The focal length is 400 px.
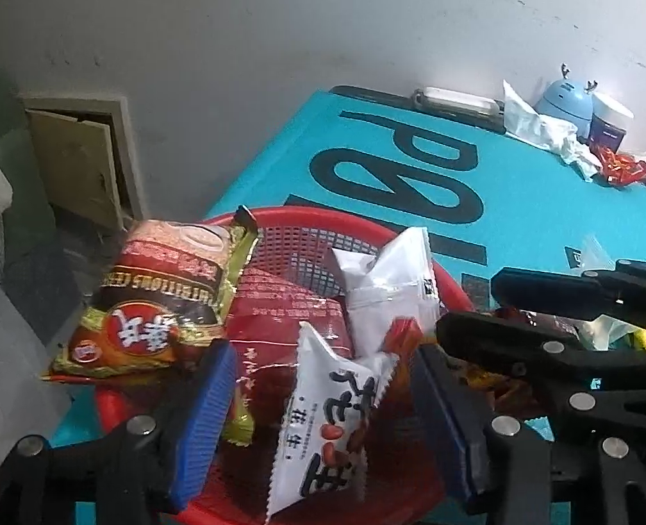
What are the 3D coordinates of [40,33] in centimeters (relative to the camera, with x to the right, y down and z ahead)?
(-64.8, -51.9, 61.1)

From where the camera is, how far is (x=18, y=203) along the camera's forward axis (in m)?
0.721

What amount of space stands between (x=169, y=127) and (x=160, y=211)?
0.783ft

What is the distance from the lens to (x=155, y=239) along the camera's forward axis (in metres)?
0.135

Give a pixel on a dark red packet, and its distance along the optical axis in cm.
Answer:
(282,327), 17.5 cm

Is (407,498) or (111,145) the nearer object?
(407,498)

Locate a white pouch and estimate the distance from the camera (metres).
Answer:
[391, 288], 0.194 metres

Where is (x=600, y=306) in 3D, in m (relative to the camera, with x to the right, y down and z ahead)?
(0.117, 0.020, 0.136)

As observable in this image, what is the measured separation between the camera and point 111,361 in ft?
0.381

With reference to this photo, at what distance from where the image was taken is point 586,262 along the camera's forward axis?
0.245m

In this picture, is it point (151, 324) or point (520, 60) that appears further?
point (520, 60)

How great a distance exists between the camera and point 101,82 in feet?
2.220

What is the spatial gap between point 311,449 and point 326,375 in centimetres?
2.6

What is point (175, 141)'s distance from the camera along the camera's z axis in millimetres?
742

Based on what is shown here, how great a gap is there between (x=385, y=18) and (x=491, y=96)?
0.669 feet

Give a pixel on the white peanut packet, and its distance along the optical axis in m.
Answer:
[321, 429], 0.123 m

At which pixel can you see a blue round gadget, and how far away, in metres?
[567,106], 0.448 metres

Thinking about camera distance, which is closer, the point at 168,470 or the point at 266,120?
the point at 168,470

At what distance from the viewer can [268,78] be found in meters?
0.610

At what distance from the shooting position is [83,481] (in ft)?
0.202

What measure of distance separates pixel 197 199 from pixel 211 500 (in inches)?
30.75
